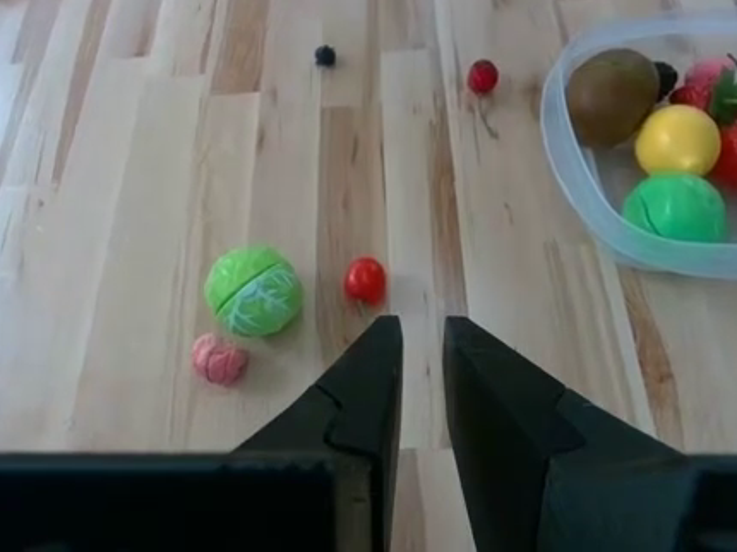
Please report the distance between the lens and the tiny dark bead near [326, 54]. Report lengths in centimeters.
39.3 cm
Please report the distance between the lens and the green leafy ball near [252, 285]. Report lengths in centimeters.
27.9 cm
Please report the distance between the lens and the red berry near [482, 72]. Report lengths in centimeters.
36.6 cm
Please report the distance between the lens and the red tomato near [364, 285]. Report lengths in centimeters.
30.0 cm
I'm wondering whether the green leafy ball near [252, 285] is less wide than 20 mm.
Nope
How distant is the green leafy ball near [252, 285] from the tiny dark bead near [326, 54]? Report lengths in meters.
0.195 m
